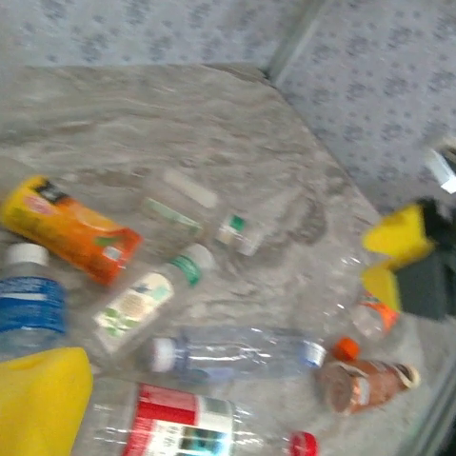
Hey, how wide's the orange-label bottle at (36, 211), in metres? 0.054 m wide.
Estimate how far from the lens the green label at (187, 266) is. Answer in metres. I'd say 0.411 m.
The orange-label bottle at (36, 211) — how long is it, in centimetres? Looks like 12.4 cm.
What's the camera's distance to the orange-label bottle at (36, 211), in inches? It's roughly 13.9 in from the lens.
